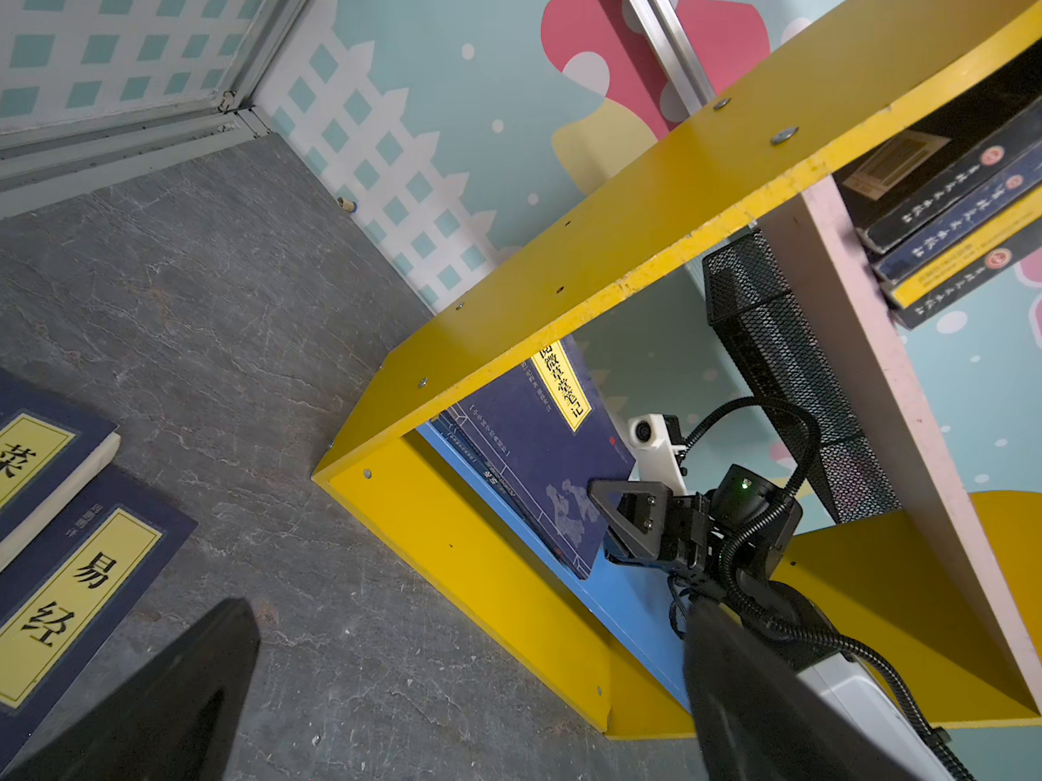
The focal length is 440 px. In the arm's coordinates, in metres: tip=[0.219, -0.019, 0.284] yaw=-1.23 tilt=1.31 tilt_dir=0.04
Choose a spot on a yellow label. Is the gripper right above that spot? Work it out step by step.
Yellow label: at (8, 668)
Going straight down, the gripper lands at: (81, 725)
Offset right in the picture ≈ -0.042 m
Offset up in the picture ≈ 0.019 m
Picture right, in the arm's axes = (cos(yaw), sin(yaw)) = (cos(-1.23), sin(-1.23)) = (0.334, -0.942)
Picture up, in the arm's axes = (-sin(yaw), cos(yaw)) = (0.942, 0.334)
Move = offset right × picture right + offset up × picture up = -0.042 × (0.334, -0.942) + 0.019 × (0.942, 0.334) = (0.004, 0.046) m
New position = tip + move = (0.219, -0.019) + (0.004, 0.046) = (0.223, 0.027) m
Distance to move = √(0.004² + 0.046²) = 0.046 m
Lined up (within 0.02 m)? 0.046 ≥ 0.02, so no
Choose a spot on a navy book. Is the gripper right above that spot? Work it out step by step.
Navy book: at (542, 443)
Going straight down, the gripper lands at: (81, 725)
Offset right in the picture ≈ 0.204 m
Offset up in the picture ≈ 0.181 m
Picture right, in the arm's axes = (cos(yaw), sin(yaw)) = (cos(-1.23), sin(-1.23)) = (0.334, -0.942)
Picture up, in the arm's axes = (-sin(yaw), cos(yaw)) = (0.942, 0.334)
Move = offset right × picture right + offset up × picture up = 0.204 × (0.334, -0.942) + 0.181 × (0.942, 0.334) = (0.239, -0.132) m
New position = tip + move = (0.219, -0.019) + (0.239, -0.132) = (0.458, -0.151) m
Distance to move = √(0.239² + (-0.132)²) = 0.273 m
Lined up (within 0.02 m)? 0.273 ≥ 0.02, so no
